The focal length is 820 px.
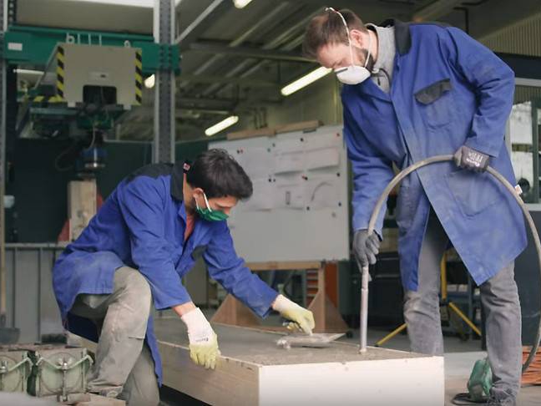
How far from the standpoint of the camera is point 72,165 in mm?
8824

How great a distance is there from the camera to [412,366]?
93.8 inches

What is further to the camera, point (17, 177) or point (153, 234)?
point (17, 177)

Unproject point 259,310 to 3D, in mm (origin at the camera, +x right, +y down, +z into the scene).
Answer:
(-42, 400, 3074)

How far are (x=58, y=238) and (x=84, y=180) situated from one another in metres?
0.69

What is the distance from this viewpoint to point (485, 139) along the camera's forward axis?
2.65 m

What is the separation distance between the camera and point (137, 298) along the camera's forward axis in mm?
2675

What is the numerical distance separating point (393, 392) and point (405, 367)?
0.25ft

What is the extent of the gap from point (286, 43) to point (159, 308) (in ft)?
27.9

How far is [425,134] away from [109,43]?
495cm

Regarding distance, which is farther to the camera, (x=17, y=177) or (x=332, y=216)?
(x=17, y=177)

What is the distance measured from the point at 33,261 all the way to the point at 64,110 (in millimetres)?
1296

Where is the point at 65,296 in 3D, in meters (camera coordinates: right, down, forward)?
(-0.71, 0.32, 2.85)

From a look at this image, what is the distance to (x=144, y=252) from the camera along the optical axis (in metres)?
2.68

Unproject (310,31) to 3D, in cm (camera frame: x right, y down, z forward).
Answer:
(13, -58, 279)

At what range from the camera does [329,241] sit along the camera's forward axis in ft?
20.5

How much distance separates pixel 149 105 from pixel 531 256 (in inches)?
419

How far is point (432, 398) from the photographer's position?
2403 mm

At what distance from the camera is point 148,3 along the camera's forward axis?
8.56m

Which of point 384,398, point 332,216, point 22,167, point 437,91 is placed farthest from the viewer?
point 22,167

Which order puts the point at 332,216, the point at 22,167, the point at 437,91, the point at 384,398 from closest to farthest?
the point at 384,398
the point at 437,91
the point at 332,216
the point at 22,167

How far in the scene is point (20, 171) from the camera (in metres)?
8.84

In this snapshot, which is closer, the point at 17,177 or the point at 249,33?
the point at 17,177
